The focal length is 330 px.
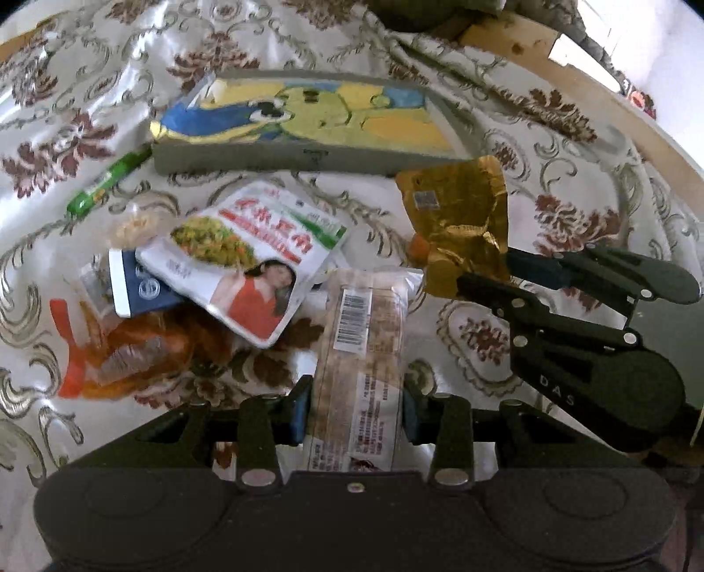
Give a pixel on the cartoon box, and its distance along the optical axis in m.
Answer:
[307,119], 0.378 m

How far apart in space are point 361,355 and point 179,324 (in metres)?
0.103

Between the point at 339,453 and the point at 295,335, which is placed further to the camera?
the point at 295,335

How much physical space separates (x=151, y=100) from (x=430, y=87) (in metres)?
0.432

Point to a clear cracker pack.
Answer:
[363,352]

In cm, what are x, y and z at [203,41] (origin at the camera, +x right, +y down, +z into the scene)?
(-26.9, -46.1, 39.1)

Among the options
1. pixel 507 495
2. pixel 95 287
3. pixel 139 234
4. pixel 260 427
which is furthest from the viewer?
pixel 139 234

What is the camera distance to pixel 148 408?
14.2 centimetres

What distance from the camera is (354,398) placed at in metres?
0.124

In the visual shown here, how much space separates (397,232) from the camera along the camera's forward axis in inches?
11.05

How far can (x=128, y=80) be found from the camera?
32.1 centimetres

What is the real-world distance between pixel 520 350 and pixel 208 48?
24.62 inches

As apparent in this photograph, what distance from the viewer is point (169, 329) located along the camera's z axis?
157 mm

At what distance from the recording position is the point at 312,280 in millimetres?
212

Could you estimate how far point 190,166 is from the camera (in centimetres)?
27.6

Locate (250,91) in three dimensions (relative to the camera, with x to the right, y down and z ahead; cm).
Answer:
(-16.0, -32.1, 40.3)

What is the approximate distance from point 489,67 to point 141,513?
0.681 meters

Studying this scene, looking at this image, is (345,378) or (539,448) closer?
(539,448)

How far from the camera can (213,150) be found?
10.56 inches
